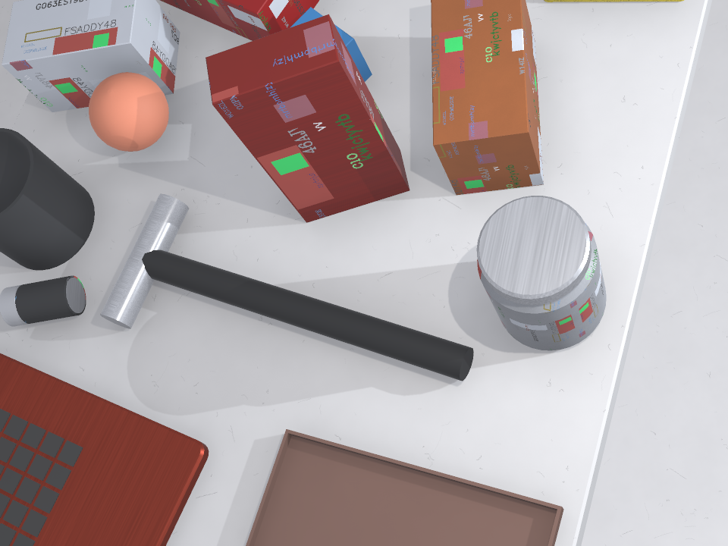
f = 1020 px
<question>What's nearer the camera in this picture, the ball located at (128, 111) or the box located at (485, 95)?</question>
<answer>The box.</answer>
<question>Say the depth of the battery located at (42, 301). Report lengths in centimeters. Round it.</question>
<answer>82 cm.</answer>
<question>Estimate the distance between the camera and the spot at pixel (498, 305). Report lengths in centimeters. Round it.</question>
<answer>67 cm.</answer>
<question>Give me the direct distance from the spot at pixel (118, 135) to the battery located at (42, 301). Report lengths in centimeters. Round it.</question>
<answer>15 cm.</answer>
<question>Distance from the box located at (485, 95) to the ball located at (128, 111) (centimeters)? Round it.</question>
<answer>30 cm.</answer>
